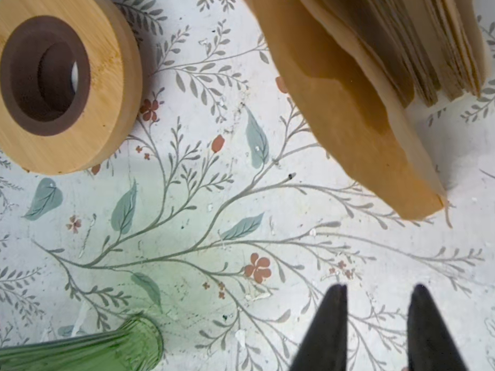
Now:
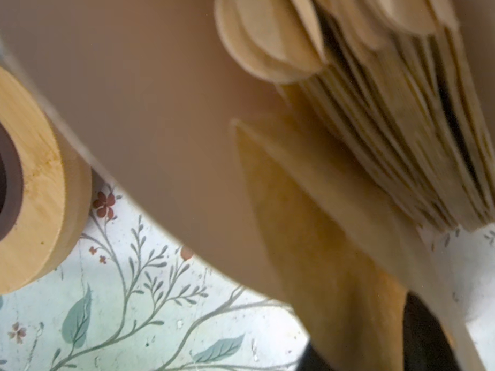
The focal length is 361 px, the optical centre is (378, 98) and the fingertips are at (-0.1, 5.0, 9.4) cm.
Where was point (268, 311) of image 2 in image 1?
[284, 192]
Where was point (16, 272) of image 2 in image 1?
[81, 151]
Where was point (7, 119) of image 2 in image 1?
[79, 27]
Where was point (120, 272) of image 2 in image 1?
[161, 166]
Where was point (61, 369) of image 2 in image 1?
[109, 253]
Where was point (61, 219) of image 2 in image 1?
[119, 105]
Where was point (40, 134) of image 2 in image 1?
[105, 37]
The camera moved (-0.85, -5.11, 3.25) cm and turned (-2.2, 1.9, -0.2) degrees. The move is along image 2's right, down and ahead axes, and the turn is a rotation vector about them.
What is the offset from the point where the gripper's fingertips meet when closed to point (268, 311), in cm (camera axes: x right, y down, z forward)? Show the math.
Same point in image 1: (284, 192)
Lens distortion: small
Corrected for the turn = (284, 192) rotated by (2.2, -1.9, 0.2) degrees = (272, 178)
Disparity in y = 178 − 311 = -133 px
Pixels from centre = 178 − 98 = 80 px
Depth = (focal length × move down − pixels from centre × move ahead) ÷ disparity = (361 × (-5.11) − 80 × 3.25) ÷ (-133) = (-1844.71 − 260) ÷ (-133) = -2104.71 ÷ (-133) = 15.8 cm
Right of the camera ≈ -4.8 cm
Down from the camera ≈ 8.8 cm
From the fingertips = (right, down, depth) − fingertips = (-4.8, 8.8, 15.8) − (-0.1, 5.0, 9.4) = (-4.7, 3.8, 6.4) cm
Would the fingertips close on that exact spot? no
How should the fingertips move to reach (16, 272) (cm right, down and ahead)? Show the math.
Same point in image 1: (81, 151)
Lens distortion: small
Corrected for the turn = (81, 151) rotated by (2.2, -1.9, 0.2) degrees = (62, 137)
Disparity in y = 137 − 272 = -135 px
Pixels from centre = 137 − 98 = 39 px
Depth = (focal length × move down − pixels from centre × move ahead) ÷ disparity = (361 × (-5.11) − 39 × 3.25) ÷ (-135) = (-1844.71 − 126.75) ÷ (-135) = -1971.46 ÷ (-135) = 14.6 cm
Right of the camera ≈ -14.7 cm
Down from the camera ≈ 6.6 cm
From the fingertips = (right, down, depth) − fingertips = (-14.7, 6.6, 14.6) − (-0.1, 5.0, 9.4) = (-14.6, 1.6, 5.2) cm
Would the fingertips close on that exact spot? no
